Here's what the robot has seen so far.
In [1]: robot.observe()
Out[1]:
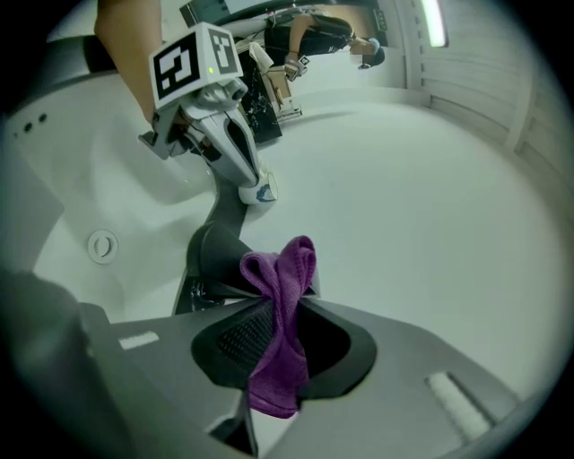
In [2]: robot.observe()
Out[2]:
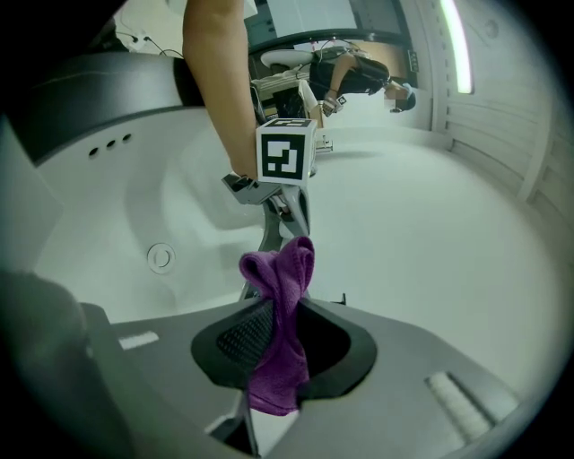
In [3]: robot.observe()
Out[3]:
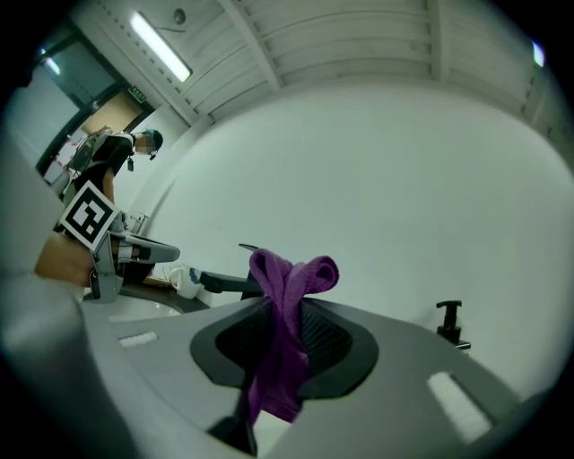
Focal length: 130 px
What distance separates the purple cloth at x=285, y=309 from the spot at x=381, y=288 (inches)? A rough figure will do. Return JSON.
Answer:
{"result_in": 9}
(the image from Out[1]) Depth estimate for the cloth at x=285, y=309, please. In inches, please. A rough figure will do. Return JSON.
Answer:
{"result_in": 4}
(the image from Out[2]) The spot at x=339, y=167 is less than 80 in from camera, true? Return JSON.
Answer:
{"result": true}
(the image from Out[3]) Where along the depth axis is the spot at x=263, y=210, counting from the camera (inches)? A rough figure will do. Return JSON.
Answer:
{"result_in": 16}
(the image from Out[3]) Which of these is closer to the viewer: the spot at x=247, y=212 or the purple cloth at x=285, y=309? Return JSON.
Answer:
{"result": "purple cloth at x=285, y=309"}
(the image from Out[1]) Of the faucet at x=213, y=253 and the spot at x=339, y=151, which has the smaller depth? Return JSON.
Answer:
{"result": "faucet at x=213, y=253"}
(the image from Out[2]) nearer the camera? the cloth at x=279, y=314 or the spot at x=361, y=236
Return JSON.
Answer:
{"result": "cloth at x=279, y=314"}
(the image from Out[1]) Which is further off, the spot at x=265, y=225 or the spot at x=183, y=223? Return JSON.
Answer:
{"result": "spot at x=265, y=225"}
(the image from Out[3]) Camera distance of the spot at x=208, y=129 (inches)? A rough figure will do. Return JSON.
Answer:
{"result_in": 57}
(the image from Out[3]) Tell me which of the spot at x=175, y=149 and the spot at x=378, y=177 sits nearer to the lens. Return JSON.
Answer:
{"result": "spot at x=378, y=177"}
